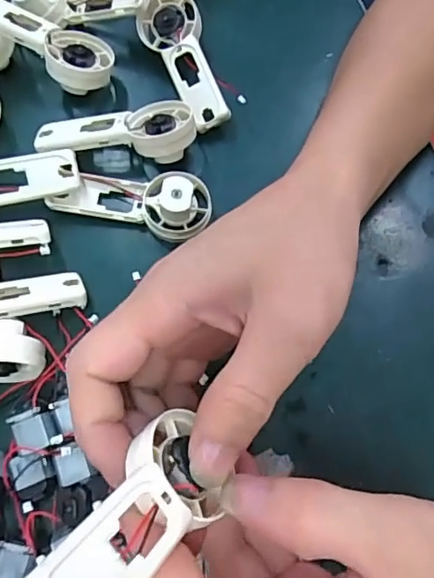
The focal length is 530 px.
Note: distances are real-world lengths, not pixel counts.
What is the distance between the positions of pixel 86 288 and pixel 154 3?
0.19m

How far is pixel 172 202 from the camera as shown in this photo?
0.979ft

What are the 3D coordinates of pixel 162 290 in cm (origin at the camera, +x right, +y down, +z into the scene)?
(-1.7, 0.0, 18.3)

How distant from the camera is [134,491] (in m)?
0.16

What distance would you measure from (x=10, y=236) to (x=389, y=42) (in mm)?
225

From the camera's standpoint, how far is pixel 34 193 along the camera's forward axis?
305 mm

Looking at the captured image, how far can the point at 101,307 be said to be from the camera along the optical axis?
29.9 cm

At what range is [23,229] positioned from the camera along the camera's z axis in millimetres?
300

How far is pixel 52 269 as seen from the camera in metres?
0.30

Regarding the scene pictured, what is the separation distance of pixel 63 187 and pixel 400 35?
0.20 meters

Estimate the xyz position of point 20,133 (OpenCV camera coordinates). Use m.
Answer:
(-0.124, -0.101, 0.348)

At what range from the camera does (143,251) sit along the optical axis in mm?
314

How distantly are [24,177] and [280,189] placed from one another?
6.40 inches

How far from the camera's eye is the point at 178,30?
33.2 cm

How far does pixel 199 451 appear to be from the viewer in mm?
180

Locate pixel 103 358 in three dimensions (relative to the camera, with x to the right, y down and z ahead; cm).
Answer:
(-3.7, 2.3, 18.4)
